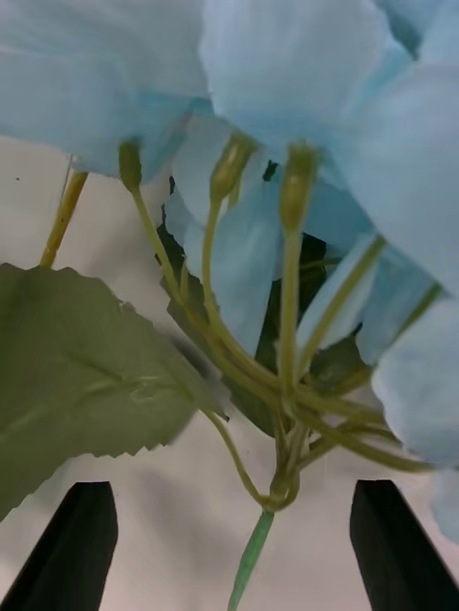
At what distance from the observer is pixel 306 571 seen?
131 mm

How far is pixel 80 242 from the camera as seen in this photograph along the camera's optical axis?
116mm

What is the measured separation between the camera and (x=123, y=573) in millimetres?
144

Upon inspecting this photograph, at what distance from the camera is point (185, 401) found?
4.79 inches

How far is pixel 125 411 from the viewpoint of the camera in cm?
12.3

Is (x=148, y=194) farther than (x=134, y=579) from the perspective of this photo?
No

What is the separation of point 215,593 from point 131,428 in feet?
0.243

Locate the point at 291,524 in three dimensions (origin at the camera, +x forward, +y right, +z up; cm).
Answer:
(12.8, 2.3, -7.5)

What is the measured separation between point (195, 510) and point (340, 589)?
0.058m

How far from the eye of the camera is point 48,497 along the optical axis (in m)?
0.141

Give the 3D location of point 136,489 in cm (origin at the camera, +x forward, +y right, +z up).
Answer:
(13.4, -3.2, -6.6)

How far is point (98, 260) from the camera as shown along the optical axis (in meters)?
0.117

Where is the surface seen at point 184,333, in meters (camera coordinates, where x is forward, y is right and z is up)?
(0.118, -0.013, -0.008)

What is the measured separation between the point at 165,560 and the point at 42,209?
13.3 cm

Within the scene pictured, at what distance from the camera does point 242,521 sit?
0.130m

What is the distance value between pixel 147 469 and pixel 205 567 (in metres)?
0.045

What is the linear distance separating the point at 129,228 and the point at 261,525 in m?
0.109

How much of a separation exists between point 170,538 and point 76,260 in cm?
10.5

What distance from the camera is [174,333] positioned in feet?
0.389
